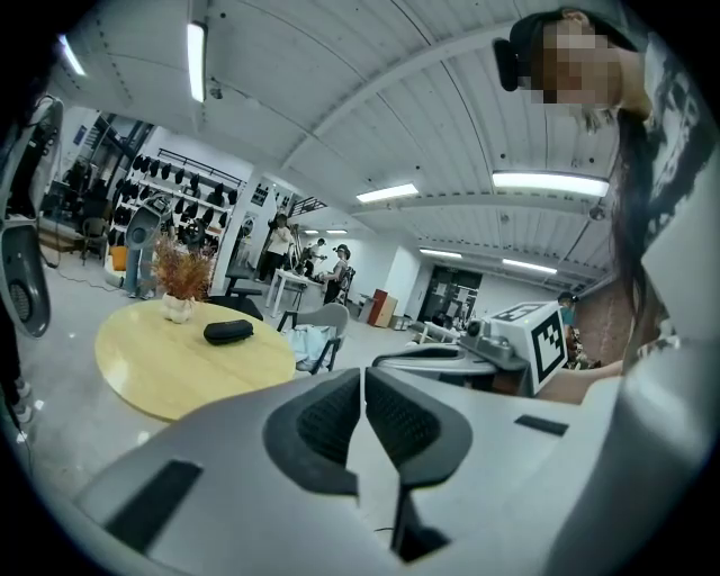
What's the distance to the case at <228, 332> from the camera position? 0.41 metres
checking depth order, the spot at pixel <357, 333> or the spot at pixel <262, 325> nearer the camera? the spot at pixel <262, 325>
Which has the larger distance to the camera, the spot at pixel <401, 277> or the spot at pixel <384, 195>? the spot at pixel <401, 277>
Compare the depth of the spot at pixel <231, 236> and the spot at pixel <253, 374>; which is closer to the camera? the spot at pixel <253, 374>
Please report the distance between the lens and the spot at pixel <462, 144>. 1.41 metres
